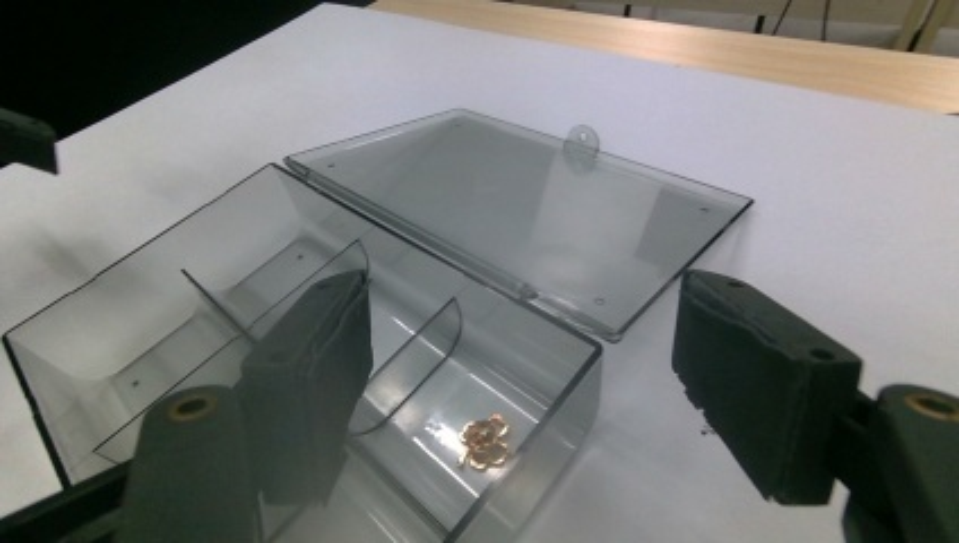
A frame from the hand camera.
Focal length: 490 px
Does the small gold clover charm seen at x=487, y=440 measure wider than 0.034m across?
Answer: No.
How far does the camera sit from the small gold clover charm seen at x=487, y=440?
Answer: 0.168m.
